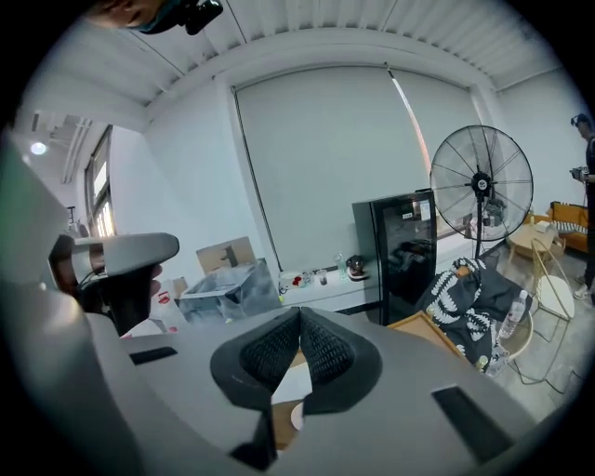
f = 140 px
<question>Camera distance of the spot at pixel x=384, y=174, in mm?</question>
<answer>1152 millimetres</answer>
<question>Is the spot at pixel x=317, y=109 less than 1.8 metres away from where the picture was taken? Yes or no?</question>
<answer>yes</answer>
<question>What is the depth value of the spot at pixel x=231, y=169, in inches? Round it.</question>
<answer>40 inches</answer>
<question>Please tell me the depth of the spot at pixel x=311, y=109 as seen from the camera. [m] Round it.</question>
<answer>1.05 metres</answer>
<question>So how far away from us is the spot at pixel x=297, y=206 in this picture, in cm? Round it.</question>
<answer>127 centimetres</answer>
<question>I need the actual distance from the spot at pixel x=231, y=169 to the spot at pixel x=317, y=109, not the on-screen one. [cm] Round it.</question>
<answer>99 centimetres</answer>
